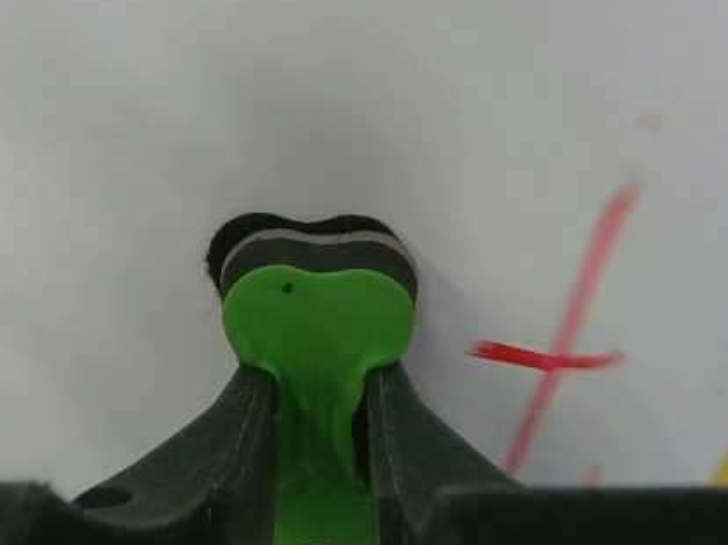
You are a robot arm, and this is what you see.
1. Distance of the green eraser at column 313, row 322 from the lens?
Roughly 12.3 cm.
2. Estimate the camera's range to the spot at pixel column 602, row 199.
Approximately 15.4 cm.
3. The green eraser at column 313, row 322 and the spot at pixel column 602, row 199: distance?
Approximately 7.4 cm.
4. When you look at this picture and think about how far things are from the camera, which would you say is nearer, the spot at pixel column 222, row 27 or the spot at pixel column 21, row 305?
Should be the spot at pixel column 222, row 27.
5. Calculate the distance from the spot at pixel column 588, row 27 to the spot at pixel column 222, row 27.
Around 7.4 cm.
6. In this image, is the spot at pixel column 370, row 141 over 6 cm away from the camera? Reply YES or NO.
YES.
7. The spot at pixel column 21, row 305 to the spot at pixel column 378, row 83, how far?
It's about 9.8 cm.
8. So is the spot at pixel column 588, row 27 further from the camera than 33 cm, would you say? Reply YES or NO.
NO.
